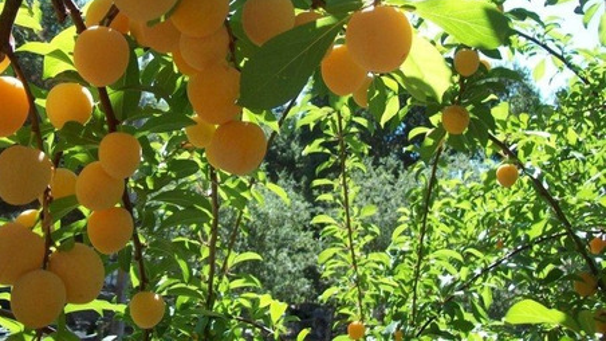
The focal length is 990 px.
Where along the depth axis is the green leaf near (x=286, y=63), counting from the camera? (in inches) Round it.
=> 15 inches.
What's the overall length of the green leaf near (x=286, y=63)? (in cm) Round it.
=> 5 centimetres.
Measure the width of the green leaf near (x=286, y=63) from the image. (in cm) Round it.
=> 2 centimetres.
